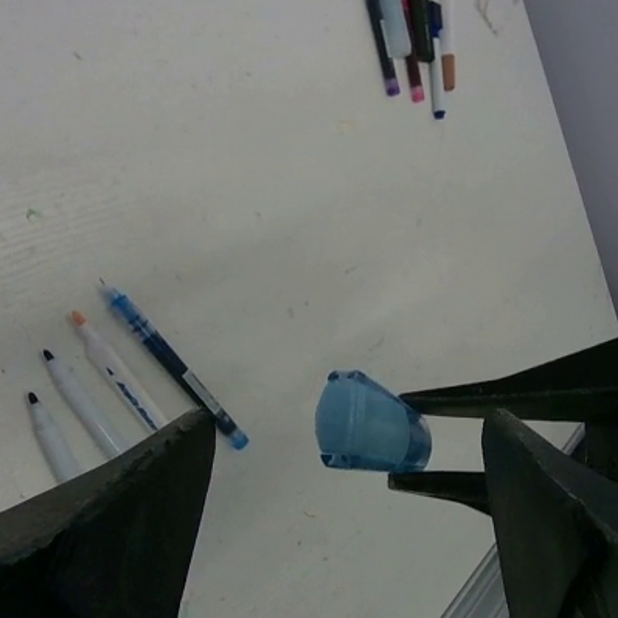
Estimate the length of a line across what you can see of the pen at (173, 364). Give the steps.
Real size ≈ 11.8 cm
Edge pixels: (102, 283), (244, 444)
Size in pixels = sqrt((244 - 102)^2 + (444 - 283)^2) = 215 px
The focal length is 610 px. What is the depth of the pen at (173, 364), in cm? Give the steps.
Distance from the camera = focal length * real size / size in pixels = 610 * 11.8 / 215 = 33.5 cm
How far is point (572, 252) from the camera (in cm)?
69.1
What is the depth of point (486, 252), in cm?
56.4
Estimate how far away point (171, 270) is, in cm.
33.7
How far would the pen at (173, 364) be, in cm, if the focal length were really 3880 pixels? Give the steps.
Distance from the camera = focal length * real size / size in pixels = 3880 * 11.8 / 215 = 212.9 cm
